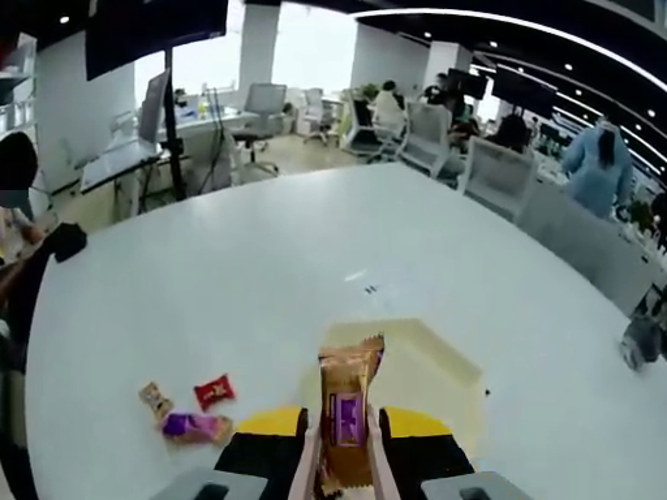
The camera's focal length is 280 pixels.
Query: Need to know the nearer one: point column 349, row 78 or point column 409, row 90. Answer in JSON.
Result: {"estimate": "point column 349, row 78"}
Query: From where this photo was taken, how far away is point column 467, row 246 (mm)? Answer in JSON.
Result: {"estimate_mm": 568}
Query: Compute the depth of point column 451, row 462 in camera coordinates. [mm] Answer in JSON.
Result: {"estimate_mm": 54}
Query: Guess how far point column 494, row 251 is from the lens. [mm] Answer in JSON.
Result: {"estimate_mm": 568}
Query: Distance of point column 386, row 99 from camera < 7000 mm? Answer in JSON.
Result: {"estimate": true}
